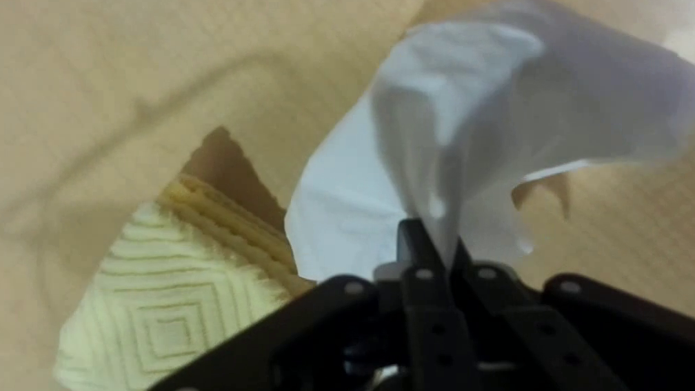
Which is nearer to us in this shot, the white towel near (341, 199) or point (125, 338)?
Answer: the white towel near (341, 199)
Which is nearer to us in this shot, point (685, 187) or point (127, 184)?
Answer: point (685, 187)
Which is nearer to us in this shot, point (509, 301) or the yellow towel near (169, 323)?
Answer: point (509, 301)
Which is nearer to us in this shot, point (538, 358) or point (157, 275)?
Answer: point (538, 358)
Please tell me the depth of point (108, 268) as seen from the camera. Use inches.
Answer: 11.0 in
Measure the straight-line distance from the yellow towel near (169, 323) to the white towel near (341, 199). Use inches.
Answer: 6.2 in
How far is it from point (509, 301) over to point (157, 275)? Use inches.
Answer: 8.5 in
